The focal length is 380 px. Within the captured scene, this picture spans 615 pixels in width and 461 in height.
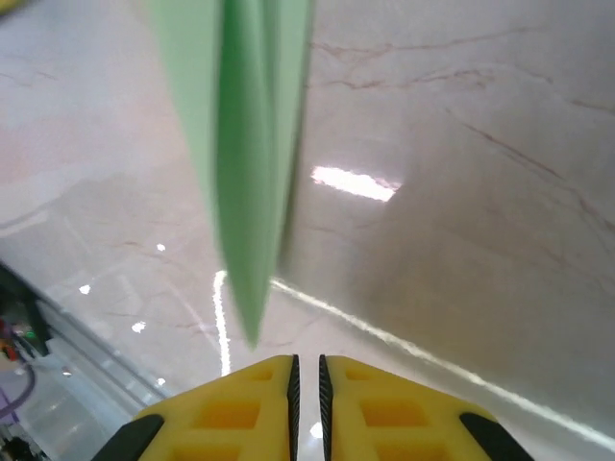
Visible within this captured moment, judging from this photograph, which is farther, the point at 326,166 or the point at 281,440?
the point at 326,166

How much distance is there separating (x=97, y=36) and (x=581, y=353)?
14.6 centimetres

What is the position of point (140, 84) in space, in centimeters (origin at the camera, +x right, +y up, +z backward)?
(-4.8, 4.3, -11.0)

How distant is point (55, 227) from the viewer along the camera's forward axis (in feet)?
0.653

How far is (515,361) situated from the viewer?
0.078 meters

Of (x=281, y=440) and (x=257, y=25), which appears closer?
(x=281, y=440)

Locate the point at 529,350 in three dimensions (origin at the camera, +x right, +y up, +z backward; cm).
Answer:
(4.6, -2.4, -7.5)

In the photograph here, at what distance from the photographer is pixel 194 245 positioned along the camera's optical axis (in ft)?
0.424

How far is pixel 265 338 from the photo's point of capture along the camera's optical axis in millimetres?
128

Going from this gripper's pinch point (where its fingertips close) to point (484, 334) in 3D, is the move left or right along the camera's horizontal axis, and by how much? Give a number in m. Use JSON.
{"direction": "right", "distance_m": 0.037}

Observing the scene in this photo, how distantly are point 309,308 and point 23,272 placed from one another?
269 millimetres

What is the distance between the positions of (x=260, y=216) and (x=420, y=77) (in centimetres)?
5.1

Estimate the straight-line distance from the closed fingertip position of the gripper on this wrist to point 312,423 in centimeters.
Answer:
5.2

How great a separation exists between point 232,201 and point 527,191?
0.069 m

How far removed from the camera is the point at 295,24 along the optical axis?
74mm

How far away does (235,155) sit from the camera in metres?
0.095

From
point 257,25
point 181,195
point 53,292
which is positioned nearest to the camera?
point 257,25

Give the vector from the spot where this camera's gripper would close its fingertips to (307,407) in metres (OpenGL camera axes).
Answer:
(0.000, -0.026, -0.038)

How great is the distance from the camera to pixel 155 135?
0.382ft

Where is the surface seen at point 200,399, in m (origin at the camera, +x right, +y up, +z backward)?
(-0.019, -0.031, -0.069)

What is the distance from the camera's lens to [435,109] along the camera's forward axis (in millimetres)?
66

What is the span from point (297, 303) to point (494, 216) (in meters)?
0.060

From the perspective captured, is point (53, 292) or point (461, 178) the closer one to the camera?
point (461, 178)

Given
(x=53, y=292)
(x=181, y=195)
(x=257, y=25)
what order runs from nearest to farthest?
(x=257, y=25), (x=181, y=195), (x=53, y=292)

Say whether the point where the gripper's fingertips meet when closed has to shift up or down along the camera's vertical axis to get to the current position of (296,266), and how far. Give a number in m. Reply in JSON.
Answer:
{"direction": "up", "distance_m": 0.026}

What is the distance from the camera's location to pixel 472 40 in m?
0.059

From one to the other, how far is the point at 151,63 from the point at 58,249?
154mm
